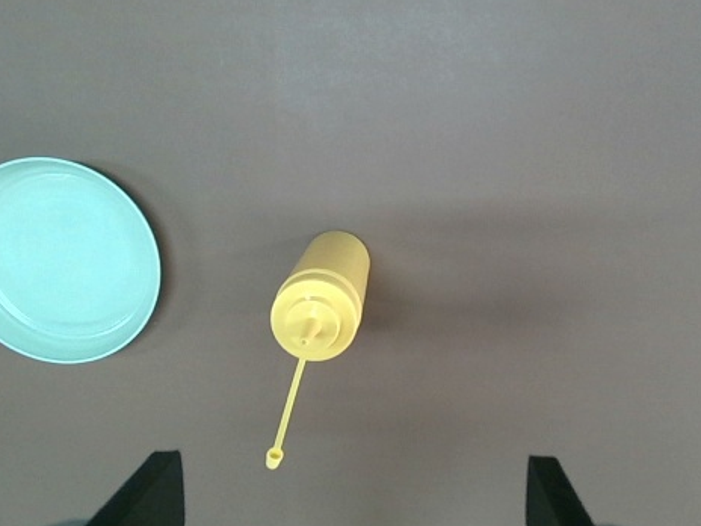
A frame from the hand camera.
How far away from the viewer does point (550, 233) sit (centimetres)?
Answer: 54.6 cm
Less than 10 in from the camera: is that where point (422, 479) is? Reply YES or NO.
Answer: NO
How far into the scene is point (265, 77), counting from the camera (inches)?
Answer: 21.0 in
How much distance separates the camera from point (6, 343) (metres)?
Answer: 0.596 m
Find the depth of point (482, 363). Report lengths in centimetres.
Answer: 58.5 cm
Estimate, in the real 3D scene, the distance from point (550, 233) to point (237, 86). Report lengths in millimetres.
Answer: 322 mm
